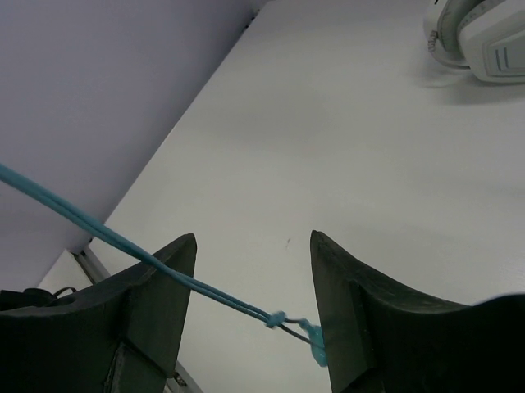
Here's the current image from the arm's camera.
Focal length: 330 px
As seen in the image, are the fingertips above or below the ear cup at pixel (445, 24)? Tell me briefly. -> The fingertips appear below the ear cup at pixel (445, 24) in the image.
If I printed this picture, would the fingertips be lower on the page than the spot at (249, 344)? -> No.
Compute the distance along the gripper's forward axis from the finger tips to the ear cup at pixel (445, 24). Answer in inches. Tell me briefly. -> Roughly 10.7 in ahead of the tips.
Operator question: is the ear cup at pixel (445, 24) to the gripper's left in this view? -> No
